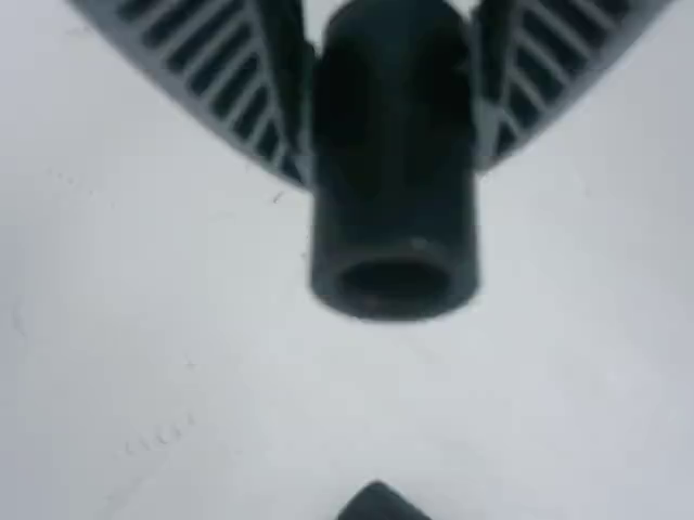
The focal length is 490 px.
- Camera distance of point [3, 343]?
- 20.6 cm
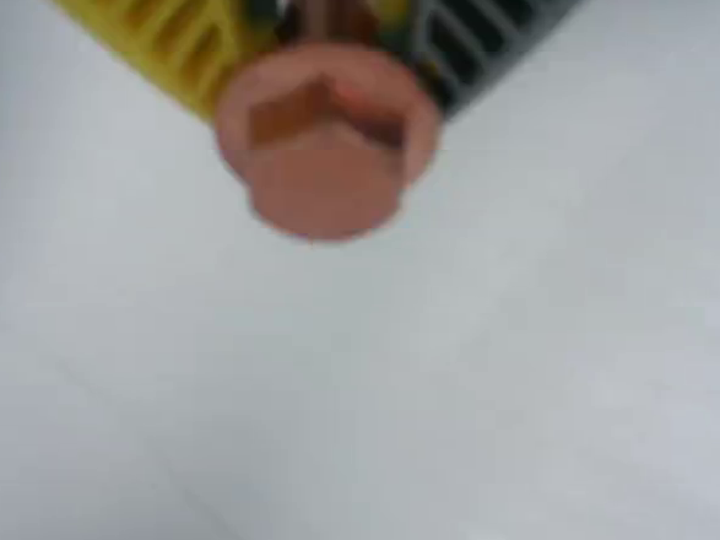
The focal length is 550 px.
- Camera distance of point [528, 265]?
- 30.0 cm
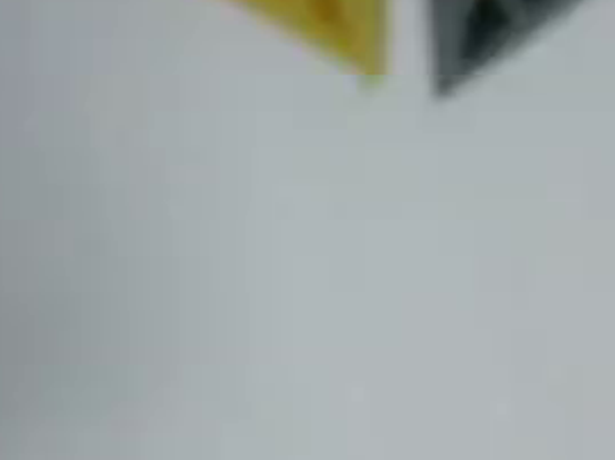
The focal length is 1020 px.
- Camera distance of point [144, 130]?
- 21.0 cm
